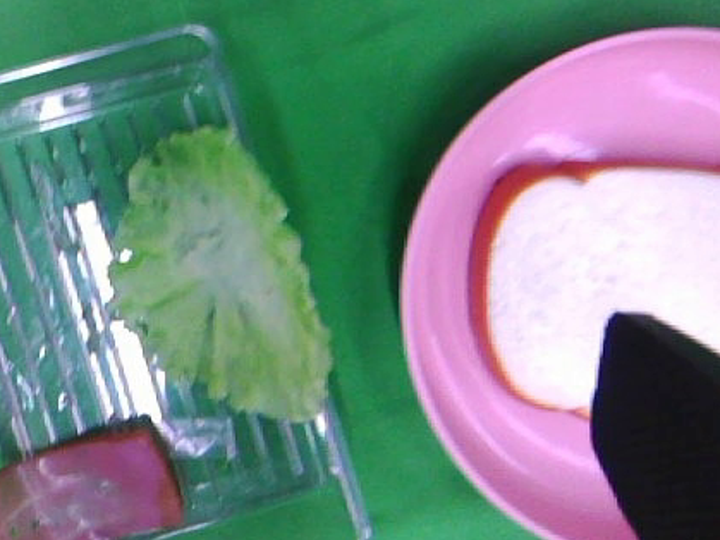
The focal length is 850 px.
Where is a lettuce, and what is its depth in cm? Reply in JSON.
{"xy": [208, 270], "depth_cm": 32.9}
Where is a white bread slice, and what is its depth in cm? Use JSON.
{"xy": [700, 251], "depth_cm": 32.0}
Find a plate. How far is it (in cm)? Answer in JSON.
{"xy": [693, 97], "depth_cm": 33.2}
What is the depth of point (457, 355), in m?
0.329
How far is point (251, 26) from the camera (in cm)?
33.5
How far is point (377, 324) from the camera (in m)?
0.338
